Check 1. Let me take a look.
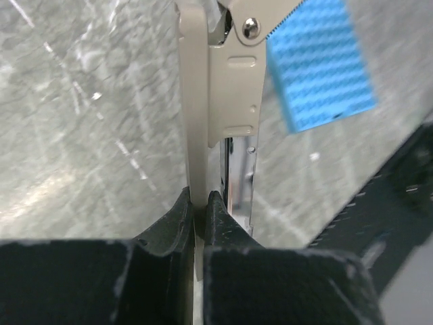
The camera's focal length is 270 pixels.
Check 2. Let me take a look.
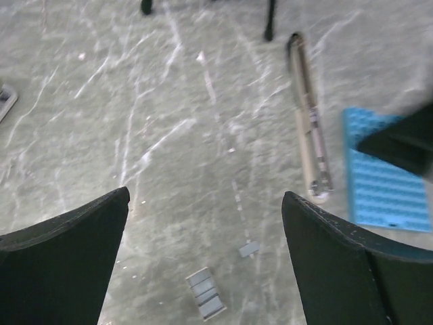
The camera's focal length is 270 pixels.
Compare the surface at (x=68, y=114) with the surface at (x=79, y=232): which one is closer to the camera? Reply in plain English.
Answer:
I'd say the surface at (x=79, y=232).
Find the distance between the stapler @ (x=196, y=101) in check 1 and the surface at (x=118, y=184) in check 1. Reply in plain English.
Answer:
It comes to 16.6 centimetres.
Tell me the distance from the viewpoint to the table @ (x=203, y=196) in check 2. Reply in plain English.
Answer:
Approximately 35.9 centimetres.
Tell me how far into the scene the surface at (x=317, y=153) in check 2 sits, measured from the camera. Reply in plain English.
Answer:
That's 38.6 centimetres.
